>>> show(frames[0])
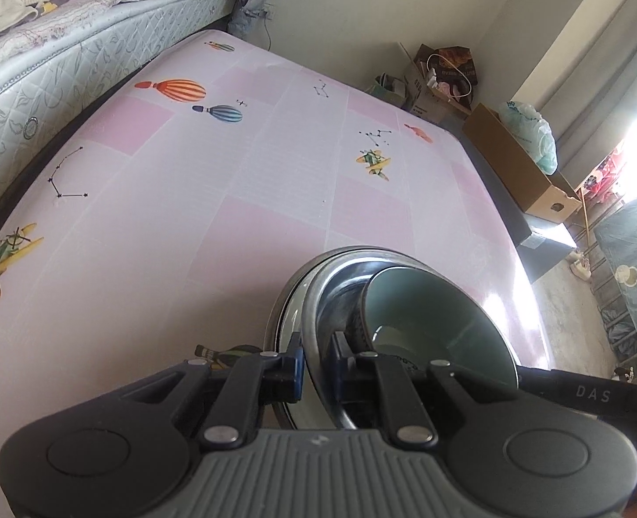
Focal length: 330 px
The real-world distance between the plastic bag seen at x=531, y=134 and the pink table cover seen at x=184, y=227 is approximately 1.024 m.
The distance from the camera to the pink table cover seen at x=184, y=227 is 0.248 m.
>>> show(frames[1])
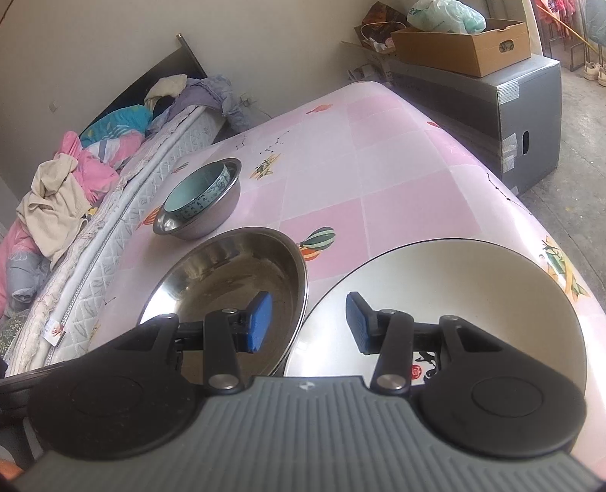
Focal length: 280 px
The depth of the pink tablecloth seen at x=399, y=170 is 0.306 m.
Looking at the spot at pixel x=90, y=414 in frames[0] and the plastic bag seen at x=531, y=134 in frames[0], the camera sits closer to the spot at pixel x=90, y=414 in frames[0].
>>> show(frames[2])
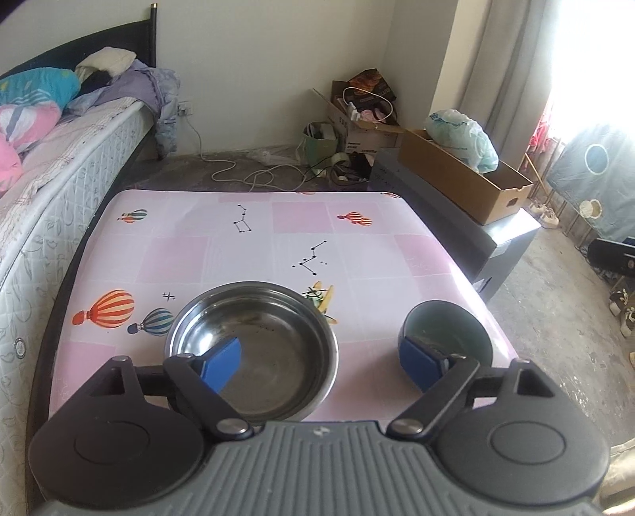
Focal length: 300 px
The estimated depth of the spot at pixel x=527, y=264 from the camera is 1.343 m.
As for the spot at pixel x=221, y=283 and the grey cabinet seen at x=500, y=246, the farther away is the grey cabinet seen at x=500, y=246.
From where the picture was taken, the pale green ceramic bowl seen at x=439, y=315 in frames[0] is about 0.210 m away.
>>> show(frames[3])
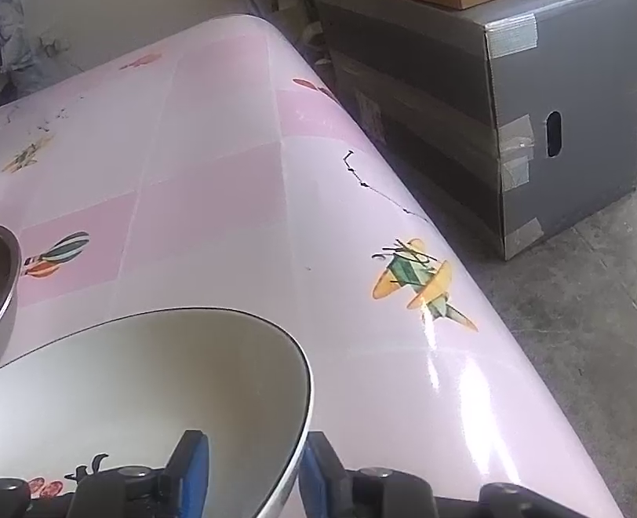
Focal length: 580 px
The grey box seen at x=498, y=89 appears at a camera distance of 0.768 m.
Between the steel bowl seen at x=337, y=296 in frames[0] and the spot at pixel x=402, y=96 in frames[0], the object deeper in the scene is the spot at pixel x=402, y=96 in frames[0].
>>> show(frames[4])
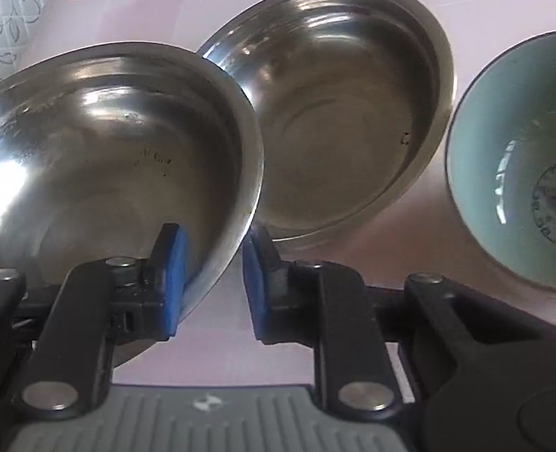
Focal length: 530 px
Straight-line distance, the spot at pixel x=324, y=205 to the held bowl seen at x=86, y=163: 0.129 m.
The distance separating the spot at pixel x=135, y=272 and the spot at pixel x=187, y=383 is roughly 0.194 m.
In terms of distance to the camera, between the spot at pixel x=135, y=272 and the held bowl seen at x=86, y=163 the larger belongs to the held bowl seen at x=86, y=163.
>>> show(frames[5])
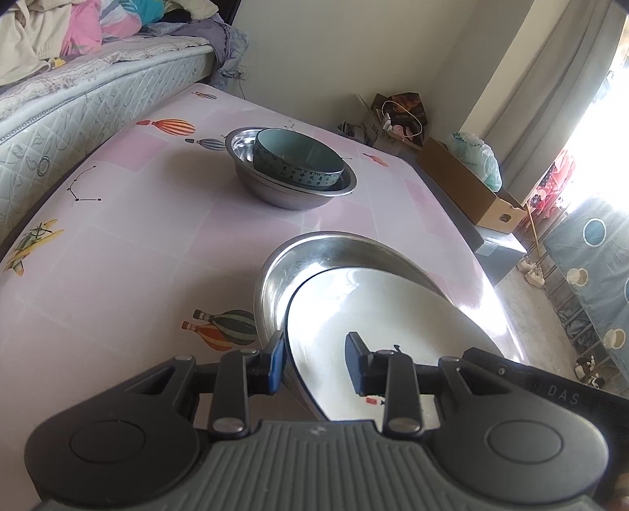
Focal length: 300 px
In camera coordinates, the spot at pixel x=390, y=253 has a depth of 0.285 m.
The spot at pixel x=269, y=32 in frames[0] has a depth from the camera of 1.522 m.
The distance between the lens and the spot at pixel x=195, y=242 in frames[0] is 0.244 m.
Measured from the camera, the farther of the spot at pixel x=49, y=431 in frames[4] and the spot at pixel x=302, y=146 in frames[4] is the spot at pixel x=302, y=146 in frames[4].
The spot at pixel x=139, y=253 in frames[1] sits 0.471 m from the camera.
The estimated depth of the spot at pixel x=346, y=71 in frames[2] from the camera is 1.461 m.
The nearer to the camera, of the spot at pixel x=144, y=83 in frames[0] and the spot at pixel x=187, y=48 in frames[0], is the spot at pixel x=144, y=83 in frames[0].
